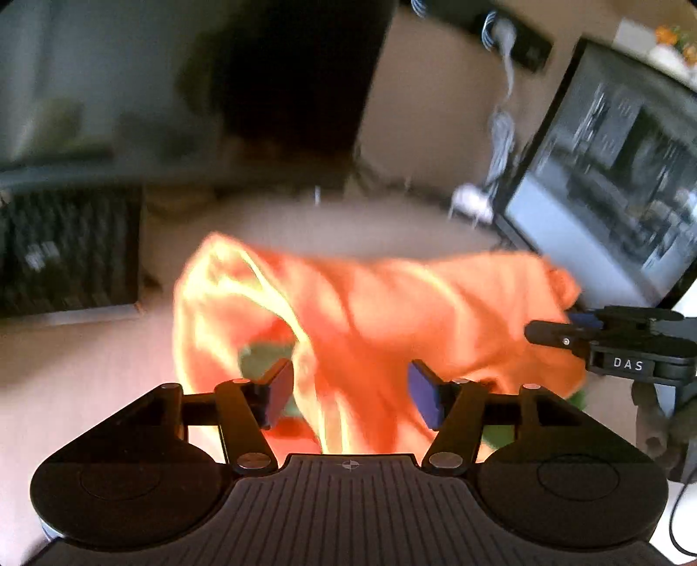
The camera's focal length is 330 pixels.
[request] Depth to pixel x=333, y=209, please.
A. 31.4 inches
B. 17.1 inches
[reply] B
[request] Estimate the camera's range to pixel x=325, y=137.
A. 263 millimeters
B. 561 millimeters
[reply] A
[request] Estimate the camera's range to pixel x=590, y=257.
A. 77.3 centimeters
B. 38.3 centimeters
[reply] B
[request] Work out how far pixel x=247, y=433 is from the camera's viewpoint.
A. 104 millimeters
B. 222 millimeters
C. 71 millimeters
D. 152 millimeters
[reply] C
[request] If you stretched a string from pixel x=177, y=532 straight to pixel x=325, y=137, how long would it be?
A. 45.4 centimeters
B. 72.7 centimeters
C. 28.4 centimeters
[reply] C
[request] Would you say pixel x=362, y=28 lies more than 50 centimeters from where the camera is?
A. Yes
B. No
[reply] B
